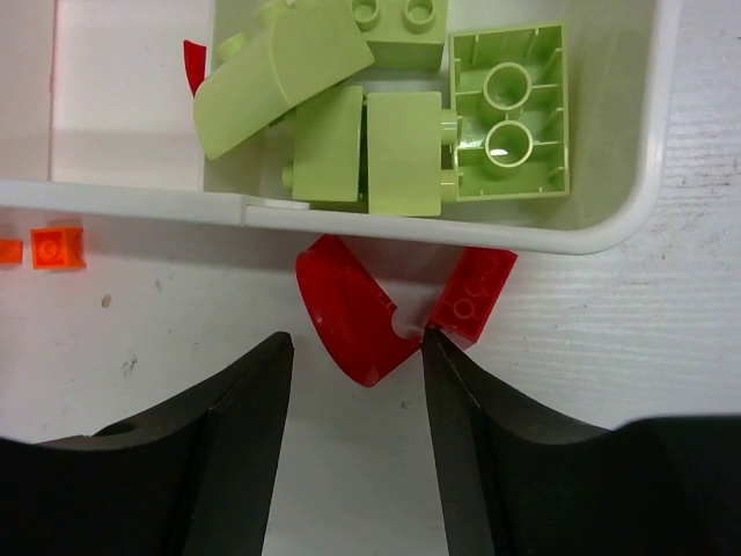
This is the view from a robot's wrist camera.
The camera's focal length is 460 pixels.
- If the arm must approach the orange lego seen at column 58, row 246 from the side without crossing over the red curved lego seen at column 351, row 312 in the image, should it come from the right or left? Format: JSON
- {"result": "left"}
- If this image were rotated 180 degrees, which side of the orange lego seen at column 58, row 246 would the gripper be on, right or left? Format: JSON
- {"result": "left"}
